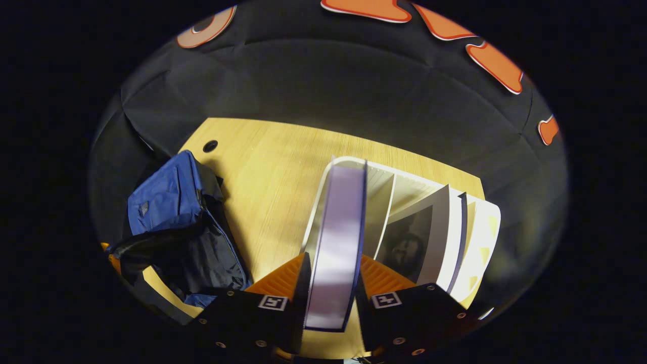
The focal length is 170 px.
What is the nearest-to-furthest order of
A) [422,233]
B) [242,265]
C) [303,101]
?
[422,233]
[242,265]
[303,101]

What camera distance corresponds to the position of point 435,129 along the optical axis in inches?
11.72

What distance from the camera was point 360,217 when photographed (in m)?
0.140

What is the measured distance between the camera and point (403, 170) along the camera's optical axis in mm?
418

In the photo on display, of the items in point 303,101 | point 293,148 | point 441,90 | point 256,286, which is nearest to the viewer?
point 256,286

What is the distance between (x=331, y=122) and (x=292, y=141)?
0.124 meters

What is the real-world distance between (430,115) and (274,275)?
0.398 meters

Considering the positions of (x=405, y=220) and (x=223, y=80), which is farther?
(x=223, y=80)

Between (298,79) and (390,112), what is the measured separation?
0.217m

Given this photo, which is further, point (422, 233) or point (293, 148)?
point (293, 148)

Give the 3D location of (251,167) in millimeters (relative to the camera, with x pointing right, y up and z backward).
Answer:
(-185, 53, -380)

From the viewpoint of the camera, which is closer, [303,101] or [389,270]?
[389,270]

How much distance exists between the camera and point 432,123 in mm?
281

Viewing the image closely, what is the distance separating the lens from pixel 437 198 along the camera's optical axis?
143mm

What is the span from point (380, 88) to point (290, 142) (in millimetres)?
279

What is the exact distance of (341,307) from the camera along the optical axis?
0.319 ft

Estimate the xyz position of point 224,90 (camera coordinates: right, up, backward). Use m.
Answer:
(-0.271, 0.294, -0.303)

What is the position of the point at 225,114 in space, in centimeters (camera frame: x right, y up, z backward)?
(-33.7, 27.5, -42.4)

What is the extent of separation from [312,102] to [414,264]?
1.326ft

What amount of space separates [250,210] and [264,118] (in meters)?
0.314

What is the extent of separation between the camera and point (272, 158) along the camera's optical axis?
1.298 ft

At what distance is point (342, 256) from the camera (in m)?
0.122

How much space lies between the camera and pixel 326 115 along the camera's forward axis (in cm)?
38.6
